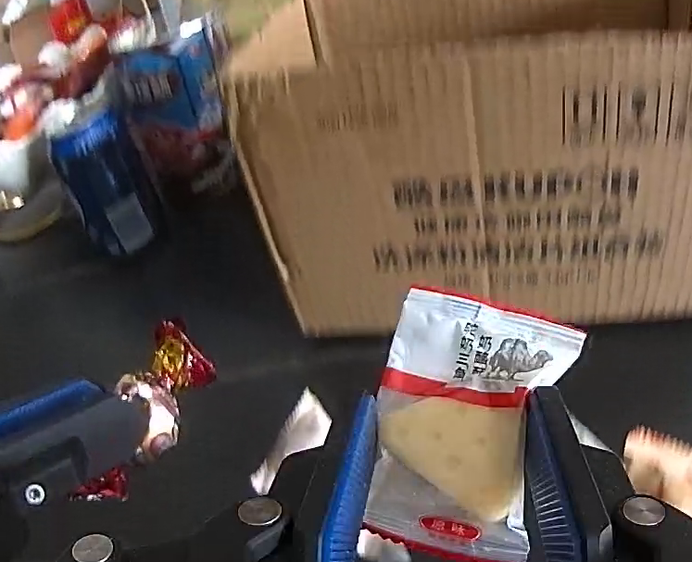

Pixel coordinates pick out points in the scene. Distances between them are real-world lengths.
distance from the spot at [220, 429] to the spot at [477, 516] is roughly 205 millimeters
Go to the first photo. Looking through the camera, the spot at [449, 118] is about 208 millimeters away.
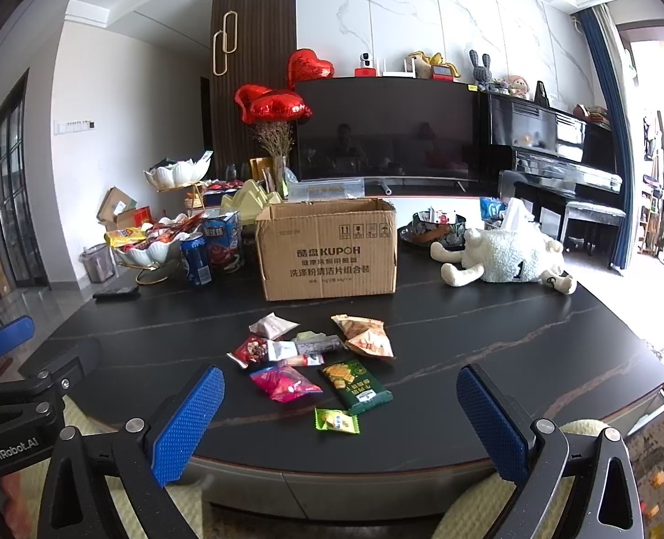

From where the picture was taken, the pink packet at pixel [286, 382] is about 289 millimeters away.
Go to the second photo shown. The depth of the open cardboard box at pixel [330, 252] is 464 millimeters.
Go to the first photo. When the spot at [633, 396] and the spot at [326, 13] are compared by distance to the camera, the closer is the spot at [633, 396].
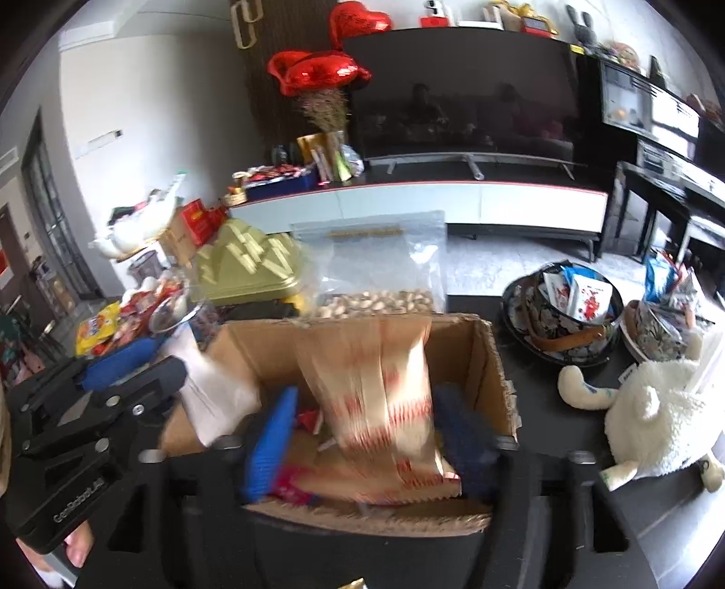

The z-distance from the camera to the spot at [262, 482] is 69 millimeters.
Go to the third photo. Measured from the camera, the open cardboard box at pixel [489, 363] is 182 millimeters away.
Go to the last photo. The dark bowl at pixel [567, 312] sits 290 millimeters from the camera.
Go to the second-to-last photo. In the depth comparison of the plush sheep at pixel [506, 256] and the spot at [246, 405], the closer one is the spot at [246, 405].
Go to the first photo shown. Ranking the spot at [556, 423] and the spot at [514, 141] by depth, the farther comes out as the spot at [514, 141].
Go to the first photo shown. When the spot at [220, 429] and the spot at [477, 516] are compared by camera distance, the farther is the spot at [220, 429].
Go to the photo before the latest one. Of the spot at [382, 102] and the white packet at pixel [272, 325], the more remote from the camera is the spot at [382, 102].
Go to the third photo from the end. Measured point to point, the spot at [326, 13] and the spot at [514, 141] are 180 millimeters apart.
